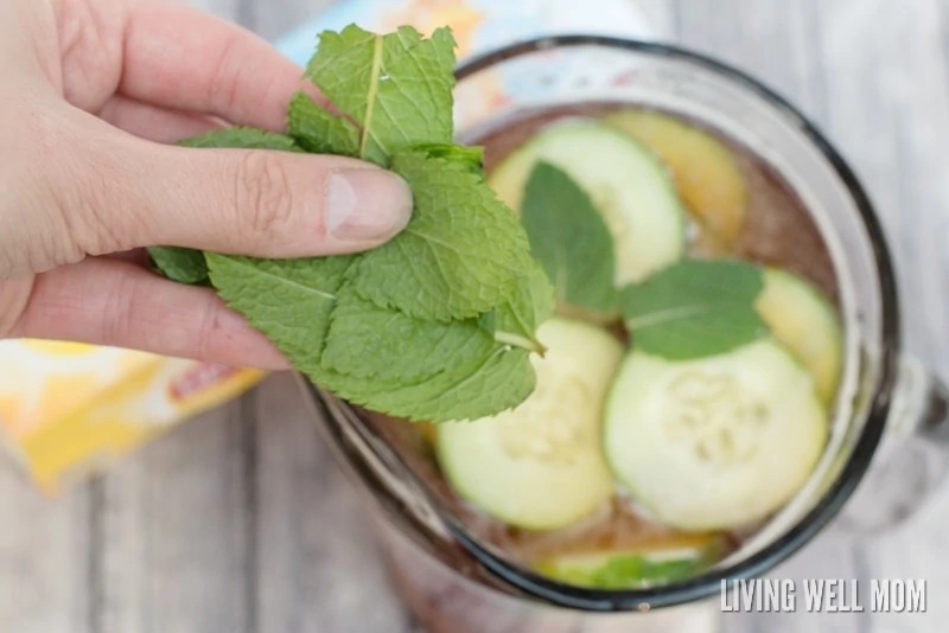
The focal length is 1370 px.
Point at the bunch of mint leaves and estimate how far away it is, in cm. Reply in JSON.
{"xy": [414, 281], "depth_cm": 23.4}
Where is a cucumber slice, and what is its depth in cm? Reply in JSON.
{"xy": [713, 435], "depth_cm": 25.8}
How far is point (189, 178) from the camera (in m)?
0.227
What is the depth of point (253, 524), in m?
0.324
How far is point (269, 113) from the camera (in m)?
0.274
